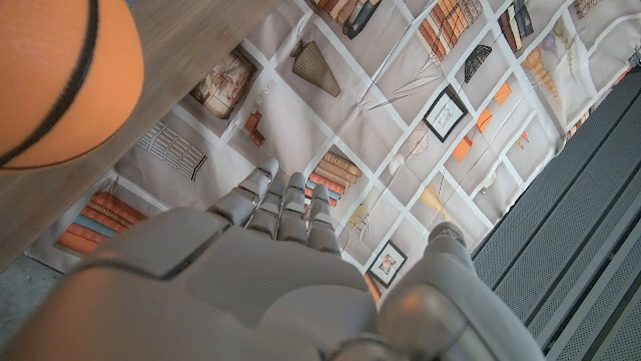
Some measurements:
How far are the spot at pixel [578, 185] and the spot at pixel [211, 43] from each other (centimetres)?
181.8 cm
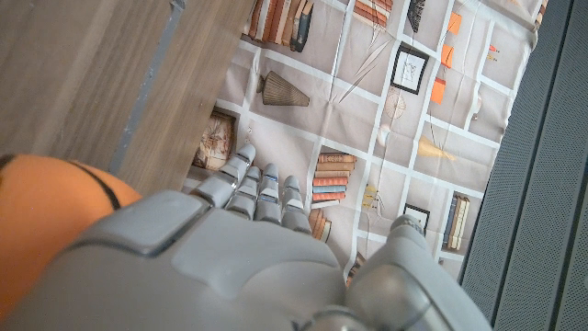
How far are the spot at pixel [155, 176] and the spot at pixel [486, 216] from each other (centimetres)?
155.4 cm
